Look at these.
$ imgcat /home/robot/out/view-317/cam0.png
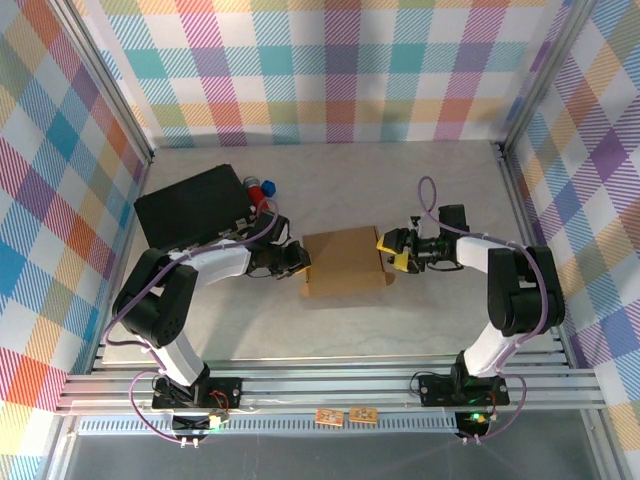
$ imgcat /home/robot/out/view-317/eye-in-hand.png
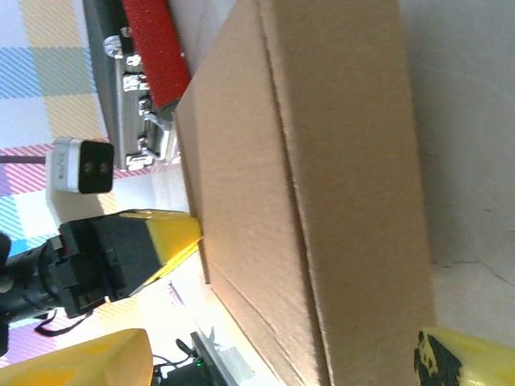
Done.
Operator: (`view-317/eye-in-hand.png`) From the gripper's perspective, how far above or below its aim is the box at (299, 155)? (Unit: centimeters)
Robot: up by 4 cm
